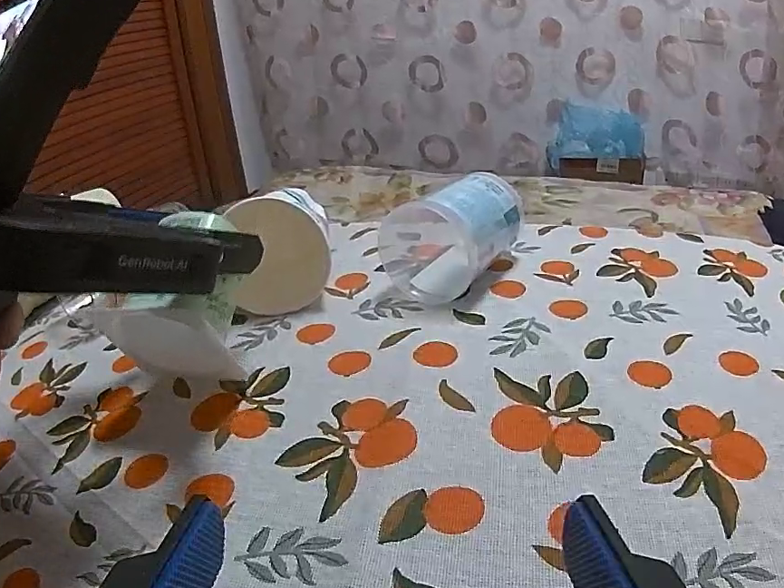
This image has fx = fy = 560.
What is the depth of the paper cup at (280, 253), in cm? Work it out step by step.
True span: about 7.2 cm
Edge pixels: (274, 190), (286, 313)
Span in pixels = sqrt((286 - 274)^2 + (313 - 190)^2) = 124 px
Depth = focal length * true span / span in pixels = 560 * 7.2 / 124 = 32.5 cm
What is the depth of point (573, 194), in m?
1.285
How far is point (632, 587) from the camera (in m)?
0.084
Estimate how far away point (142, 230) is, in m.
0.159
